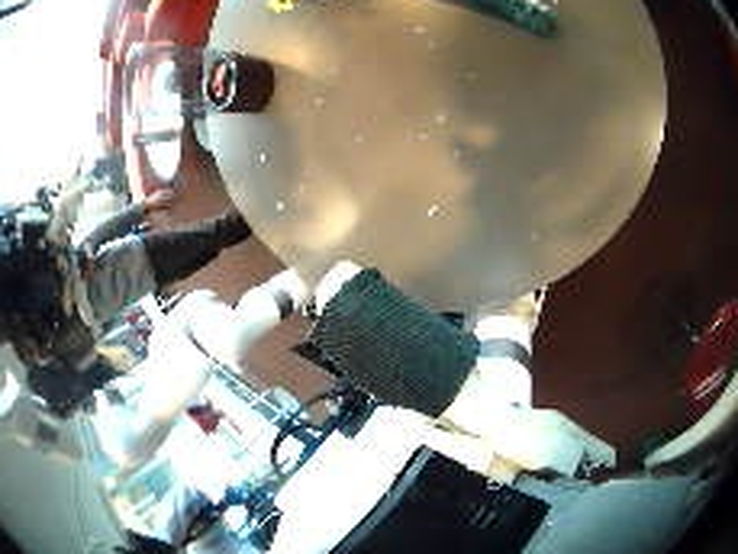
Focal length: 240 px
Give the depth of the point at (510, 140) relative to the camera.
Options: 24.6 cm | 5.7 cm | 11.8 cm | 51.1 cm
24.6 cm
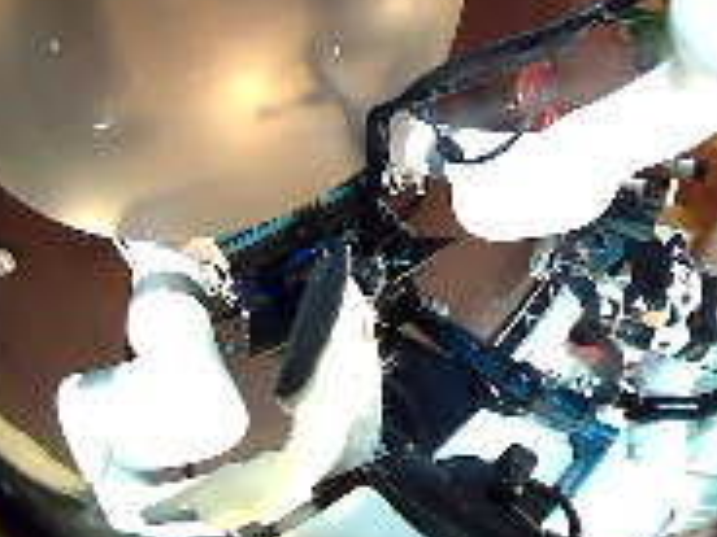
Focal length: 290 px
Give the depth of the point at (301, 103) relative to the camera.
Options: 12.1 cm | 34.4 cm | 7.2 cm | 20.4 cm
34.4 cm
